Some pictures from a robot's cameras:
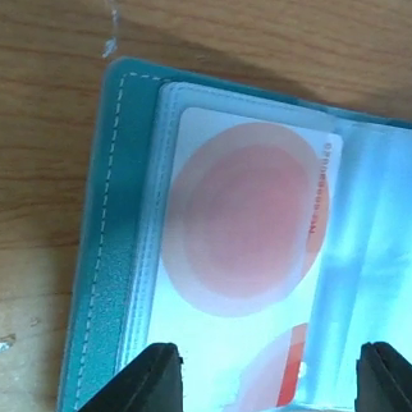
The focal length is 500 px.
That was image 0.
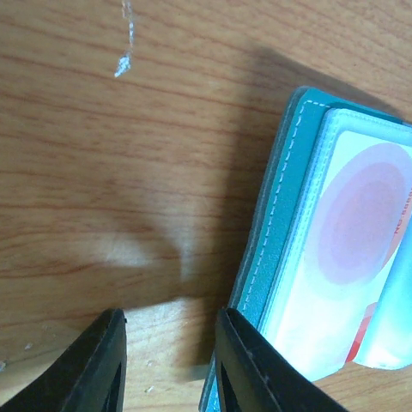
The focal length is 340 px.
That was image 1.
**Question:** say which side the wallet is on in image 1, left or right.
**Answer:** right

